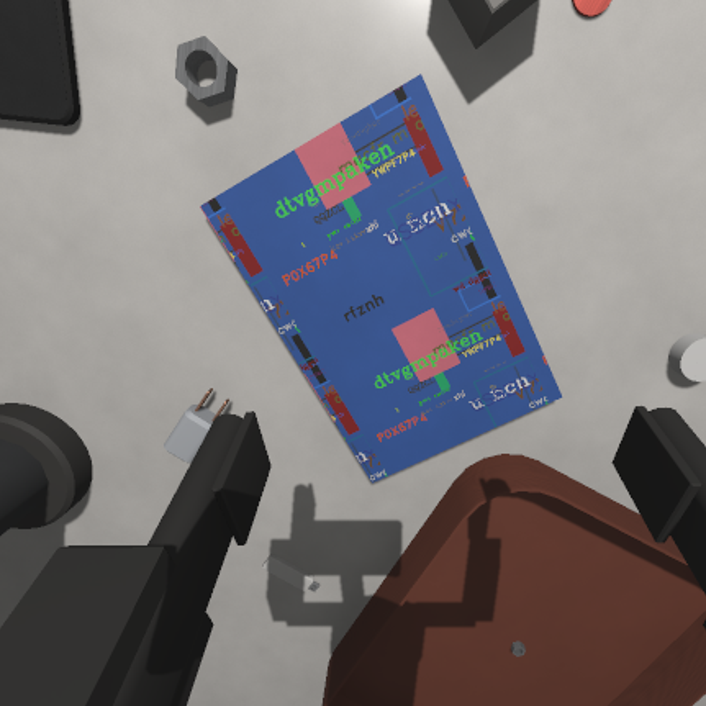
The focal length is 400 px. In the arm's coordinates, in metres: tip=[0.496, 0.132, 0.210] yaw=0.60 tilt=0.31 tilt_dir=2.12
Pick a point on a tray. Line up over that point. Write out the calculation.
Tray: at (538, 593)
Going straight down, the gripper lands at: (416, 324)
Gap right in the image ≈ 0.095 m
Gap up in the image ≈ -0.224 m
Image right, in the arm's axes = (cos(yaw), sin(yaw)) = (cos(0.60), sin(0.60)) = (0.825, 0.565)
Image up, in the arm's axes = (-sin(yaw), cos(yaw)) = (-0.565, 0.825)
Move = gap right × image right + gap up × image up = 0.095 × (0.825, 0.565) + (-0.224) × (-0.565, 0.825) = (0.205, -0.131) m
Target = tip + move = (0.496, 0.132) + (0.205, -0.131) = (0.701, 0.001) m
Distance to move = √(0.205² + (-0.131)²) = 0.243 m
Lined up before the move (within 0.02 m)? 0.243 ≥ 0.02, so no
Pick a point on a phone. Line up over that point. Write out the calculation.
Phone: at (4, 35)
Going straight down, the gripper lands at: (416, 324)
Gap right in the image ≈ -0.211 m
Gap up in the image ≈ 0.157 m
Image right, in the arm's axes = (cos(yaw), sin(yaw)) = (cos(0.60), sin(0.60)) = (0.825, 0.565)
Image up, in the arm's axes = (-sin(yaw), cos(yaw)) = (-0.565, 0.825)
Move = gap right × image right + gap up × image up = -0.211 × (0.825, 0.565) + 0.157 × (-0.565, 0.825) = (-0.263, 0.010) m
Target = tip + move = (0.496, 0.132) + (-0.263, 0.010) = (0.233, 0.142) m
Distance to move = √((-0.263)² + 0.010²) = 0.263 m
Lined up before the move (within 0.02 m)? 0.263 ≥ 0.02, so no
